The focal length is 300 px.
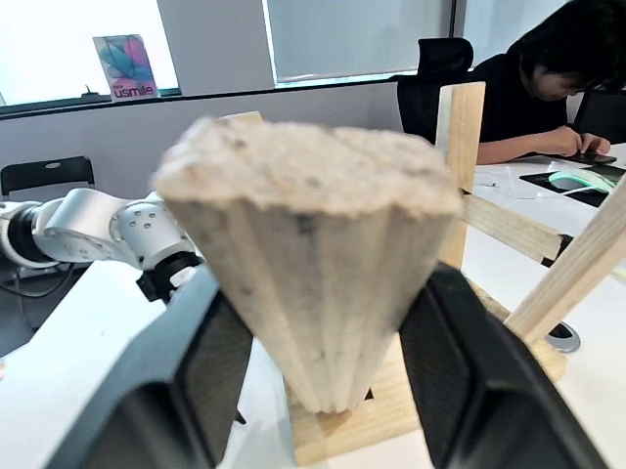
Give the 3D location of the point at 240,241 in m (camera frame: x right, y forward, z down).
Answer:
(-0.014, 0.055, -0.001)

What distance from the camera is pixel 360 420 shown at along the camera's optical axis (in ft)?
0.72

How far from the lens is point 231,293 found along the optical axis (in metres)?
0.06

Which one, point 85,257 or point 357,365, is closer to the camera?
point 357,365

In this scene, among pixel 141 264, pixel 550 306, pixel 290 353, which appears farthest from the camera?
pixel 141 264

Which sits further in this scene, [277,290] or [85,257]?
[85,257]

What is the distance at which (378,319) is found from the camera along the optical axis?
75 millimetres

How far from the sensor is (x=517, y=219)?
222mm

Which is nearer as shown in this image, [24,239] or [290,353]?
[290,353]

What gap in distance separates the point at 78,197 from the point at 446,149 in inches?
12.89

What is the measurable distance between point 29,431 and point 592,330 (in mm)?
550

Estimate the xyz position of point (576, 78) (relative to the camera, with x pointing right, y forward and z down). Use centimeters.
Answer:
(69.3, 78.1, -45.6)

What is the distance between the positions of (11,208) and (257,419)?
31.2cm

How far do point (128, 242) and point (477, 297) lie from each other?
11.06 inches

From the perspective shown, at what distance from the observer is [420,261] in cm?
6.0

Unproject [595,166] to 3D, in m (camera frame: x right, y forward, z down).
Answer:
(0.738, 0.782, -0.219)

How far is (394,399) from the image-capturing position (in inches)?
9.08

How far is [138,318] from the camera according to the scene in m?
0.38

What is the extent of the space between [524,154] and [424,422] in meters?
1.03

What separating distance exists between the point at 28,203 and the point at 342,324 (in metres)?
0.38

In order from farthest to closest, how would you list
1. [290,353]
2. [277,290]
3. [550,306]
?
[550,306] > [290,353] > [277,290]

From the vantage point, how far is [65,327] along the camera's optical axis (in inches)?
14.63

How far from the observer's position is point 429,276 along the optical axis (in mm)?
70
